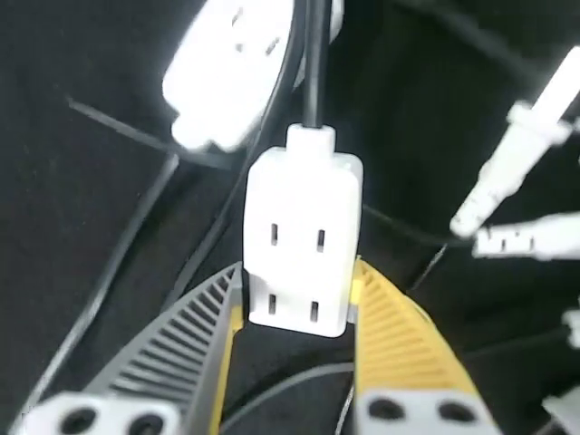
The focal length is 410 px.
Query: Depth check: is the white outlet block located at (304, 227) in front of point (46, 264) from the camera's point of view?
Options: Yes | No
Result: Yes
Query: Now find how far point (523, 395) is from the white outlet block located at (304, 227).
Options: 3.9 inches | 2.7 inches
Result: 3.9 inches
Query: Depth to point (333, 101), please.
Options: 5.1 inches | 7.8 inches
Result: 5.1 inches
